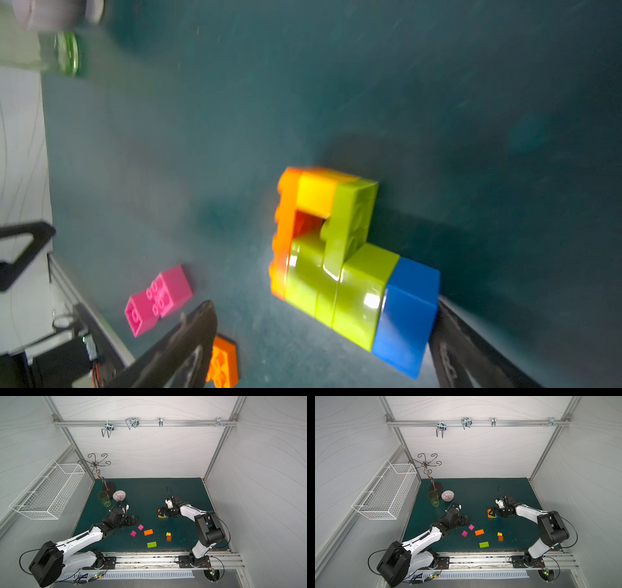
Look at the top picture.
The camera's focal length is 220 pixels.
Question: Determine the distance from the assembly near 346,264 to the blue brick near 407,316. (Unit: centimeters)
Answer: 2.8 centimetres.

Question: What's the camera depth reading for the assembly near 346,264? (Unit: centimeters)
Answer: 9.4 centimetres.

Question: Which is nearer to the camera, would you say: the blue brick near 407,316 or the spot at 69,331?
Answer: The blue brick near 407,316.

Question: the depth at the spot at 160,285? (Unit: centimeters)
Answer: 21.3 centimetres.

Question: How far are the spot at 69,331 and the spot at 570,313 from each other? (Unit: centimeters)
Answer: 60.3 centimetres.

